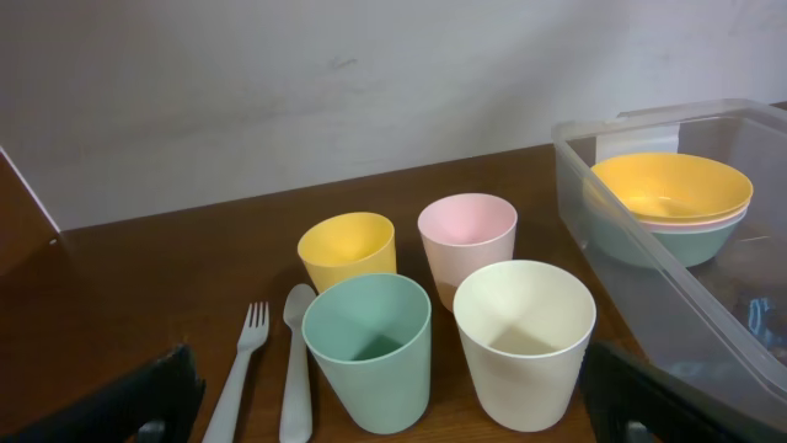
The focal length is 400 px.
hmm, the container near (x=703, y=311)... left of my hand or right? Right
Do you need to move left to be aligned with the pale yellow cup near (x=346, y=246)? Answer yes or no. Yes
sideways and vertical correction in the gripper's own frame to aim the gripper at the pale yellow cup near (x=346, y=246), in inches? Left: 1.7 in / down: 4.0 in
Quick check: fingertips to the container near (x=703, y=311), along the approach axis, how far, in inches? 3.2 in
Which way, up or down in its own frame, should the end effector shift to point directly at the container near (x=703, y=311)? Down
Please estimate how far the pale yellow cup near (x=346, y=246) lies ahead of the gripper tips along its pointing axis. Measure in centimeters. 23.6 cm
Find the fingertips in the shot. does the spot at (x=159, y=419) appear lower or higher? Lower
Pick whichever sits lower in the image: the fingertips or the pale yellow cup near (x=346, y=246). The fingertips
